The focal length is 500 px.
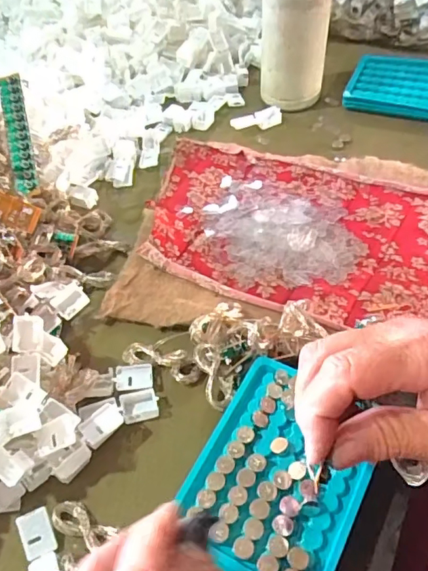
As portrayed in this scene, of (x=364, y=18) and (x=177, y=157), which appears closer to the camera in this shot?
(x=177, y=157)

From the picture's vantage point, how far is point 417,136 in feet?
1.775

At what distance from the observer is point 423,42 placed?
62.7 centimetres

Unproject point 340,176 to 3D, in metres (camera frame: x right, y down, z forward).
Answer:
(0.118, -0.101, 0.482)

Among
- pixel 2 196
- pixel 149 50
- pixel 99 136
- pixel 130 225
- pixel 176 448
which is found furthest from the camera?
pixel 149 50

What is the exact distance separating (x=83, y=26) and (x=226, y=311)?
1.497 feet

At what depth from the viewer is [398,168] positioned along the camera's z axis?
1.569 feet

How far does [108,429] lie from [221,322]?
0.111 metres

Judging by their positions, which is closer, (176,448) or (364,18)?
(176,448)

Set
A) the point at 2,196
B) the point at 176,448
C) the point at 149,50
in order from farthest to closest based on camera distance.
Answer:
the point at 149,50 → the point at 2,196 → the point at 176,448

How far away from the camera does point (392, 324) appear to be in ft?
0.844

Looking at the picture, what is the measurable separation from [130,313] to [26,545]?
181 mm

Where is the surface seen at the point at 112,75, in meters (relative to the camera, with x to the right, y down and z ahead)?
(-0.121, -0.248, 0.601)

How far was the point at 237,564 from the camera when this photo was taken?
0.885 feet

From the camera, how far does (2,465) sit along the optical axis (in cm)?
29.3

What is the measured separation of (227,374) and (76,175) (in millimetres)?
275

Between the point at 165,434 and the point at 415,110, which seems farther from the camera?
the point at 415,110

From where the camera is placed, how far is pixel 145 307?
15.91 inches

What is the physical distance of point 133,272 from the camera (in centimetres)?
42.5

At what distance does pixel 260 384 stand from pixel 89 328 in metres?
0.152

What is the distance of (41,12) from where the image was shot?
65.8 centimetres

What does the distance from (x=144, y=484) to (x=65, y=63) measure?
495mm

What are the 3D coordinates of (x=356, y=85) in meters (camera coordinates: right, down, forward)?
(0.158, -0.221, 0.578)
